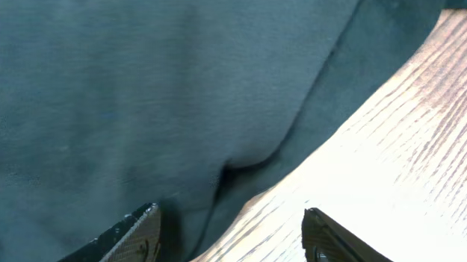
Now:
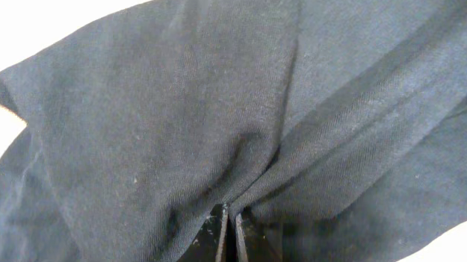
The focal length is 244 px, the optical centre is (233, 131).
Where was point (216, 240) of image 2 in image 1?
on the gripper
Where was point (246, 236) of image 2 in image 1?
on the gripper
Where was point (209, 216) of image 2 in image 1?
on the gripper
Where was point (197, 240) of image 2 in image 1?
on the gripper
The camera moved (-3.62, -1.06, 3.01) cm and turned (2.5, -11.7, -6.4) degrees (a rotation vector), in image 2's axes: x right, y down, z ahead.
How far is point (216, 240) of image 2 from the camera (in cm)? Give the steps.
In image 1: it moves with the camera, so can't triangulate
Depth ≈ 6.6 cm
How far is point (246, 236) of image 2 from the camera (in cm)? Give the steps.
In image 1: it moves with the camera, so can't triangulate
Depth ≈ 6.7 cm
